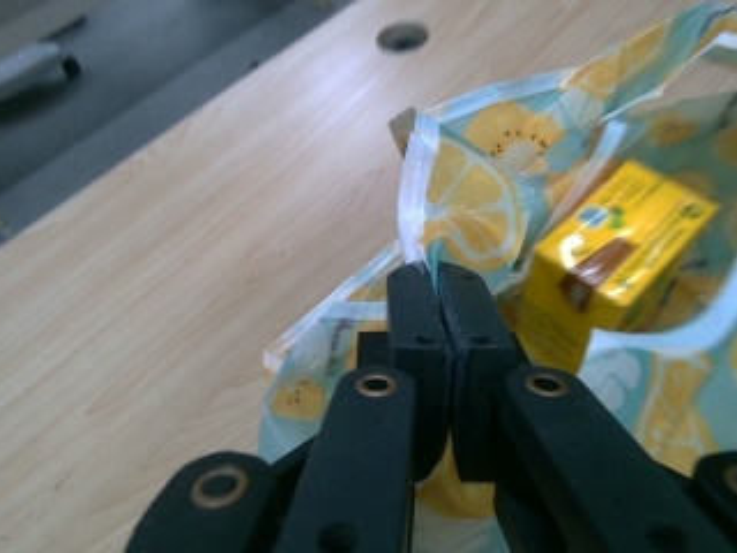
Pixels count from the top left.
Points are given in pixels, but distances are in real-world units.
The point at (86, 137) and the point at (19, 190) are 22.5 cm apart.
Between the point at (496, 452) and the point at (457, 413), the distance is 0.8 cm.
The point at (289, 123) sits 42.0 cm from the camera.
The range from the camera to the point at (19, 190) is 134.7 cm.
